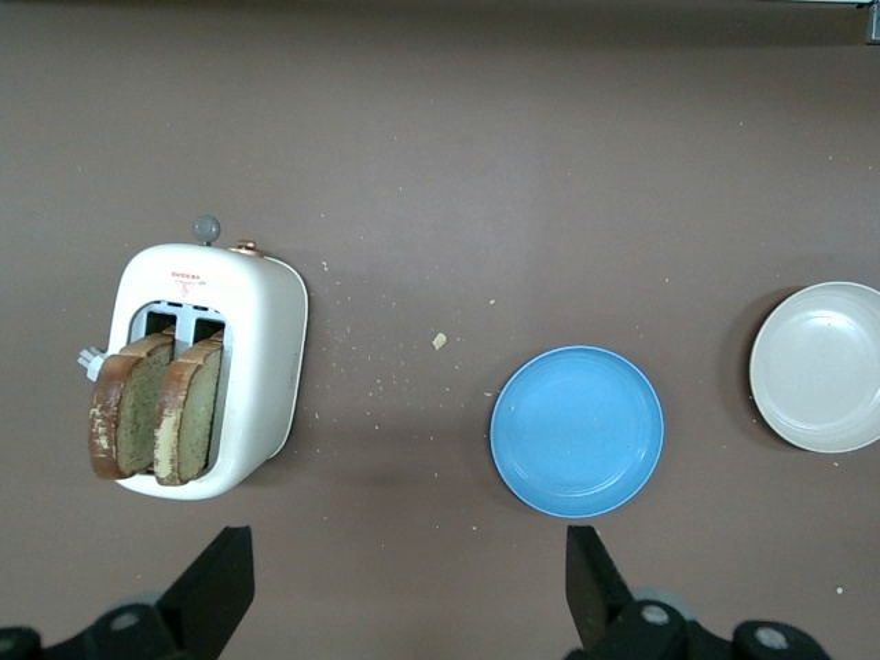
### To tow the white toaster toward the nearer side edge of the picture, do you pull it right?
No.

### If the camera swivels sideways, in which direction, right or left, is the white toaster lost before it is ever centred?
Right.

